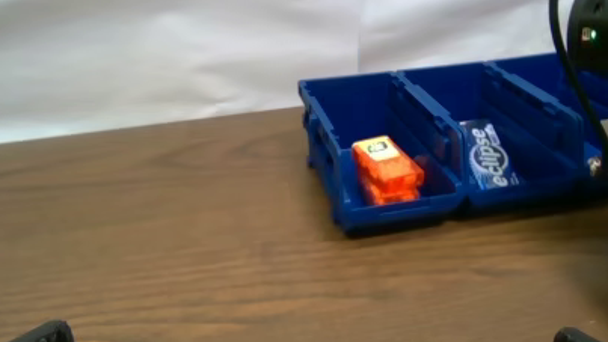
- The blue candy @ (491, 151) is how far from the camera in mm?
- Approx. 423 millimetres
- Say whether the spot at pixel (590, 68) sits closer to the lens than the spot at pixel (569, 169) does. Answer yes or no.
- Yes
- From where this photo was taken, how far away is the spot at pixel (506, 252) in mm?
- Approx. 372 millimetres
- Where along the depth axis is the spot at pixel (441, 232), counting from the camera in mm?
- Approx. 398 millimetres
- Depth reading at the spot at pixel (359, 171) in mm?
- Approx. 420 millimetres
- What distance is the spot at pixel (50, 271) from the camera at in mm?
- Approx. 377 millimetres
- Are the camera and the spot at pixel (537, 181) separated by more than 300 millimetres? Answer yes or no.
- Yes
